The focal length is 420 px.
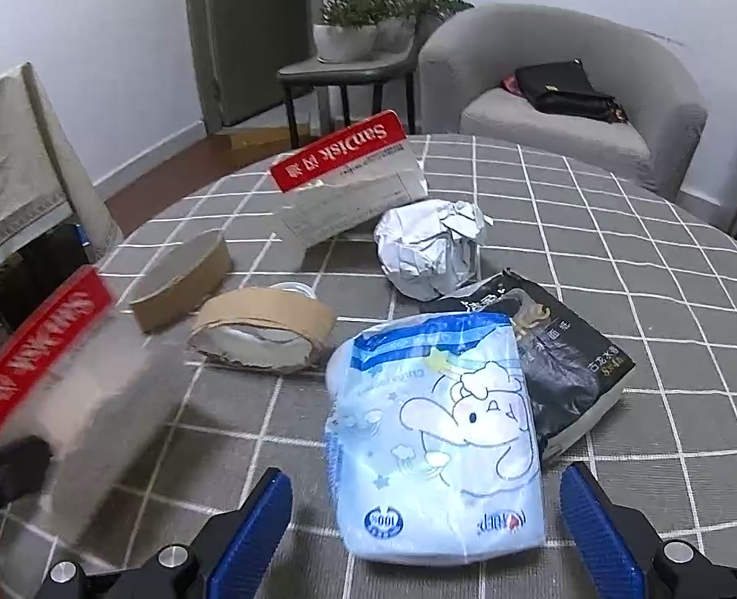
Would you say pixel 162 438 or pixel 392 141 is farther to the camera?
pixel 392 141

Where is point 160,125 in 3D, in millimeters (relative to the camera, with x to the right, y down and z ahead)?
(-1136, -957, 1942)

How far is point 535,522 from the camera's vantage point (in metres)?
0.09

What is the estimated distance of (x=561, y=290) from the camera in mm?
197

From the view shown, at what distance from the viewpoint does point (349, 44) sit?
1236mm

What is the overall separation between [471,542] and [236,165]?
1907 mm

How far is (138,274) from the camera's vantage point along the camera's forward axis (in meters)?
0.24

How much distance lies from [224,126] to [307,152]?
8.047ft

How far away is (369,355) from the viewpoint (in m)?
0.13

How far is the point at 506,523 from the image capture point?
9.5 cm

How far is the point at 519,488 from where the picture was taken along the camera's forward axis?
0.326ft

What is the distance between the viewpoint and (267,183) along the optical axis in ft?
1.03

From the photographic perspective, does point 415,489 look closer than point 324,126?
Yes

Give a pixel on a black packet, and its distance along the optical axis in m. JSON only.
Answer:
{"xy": [563, 346], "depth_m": 0.137}

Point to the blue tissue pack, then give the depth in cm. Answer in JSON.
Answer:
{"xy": [437, 435], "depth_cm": 11.7}

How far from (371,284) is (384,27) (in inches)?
57.19

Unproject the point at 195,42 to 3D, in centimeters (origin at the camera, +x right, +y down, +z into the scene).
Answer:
(-99.4, -144.3, 187.9)

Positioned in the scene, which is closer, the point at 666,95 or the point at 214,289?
the point at 214,289

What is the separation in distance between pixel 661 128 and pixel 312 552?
106.5 cm
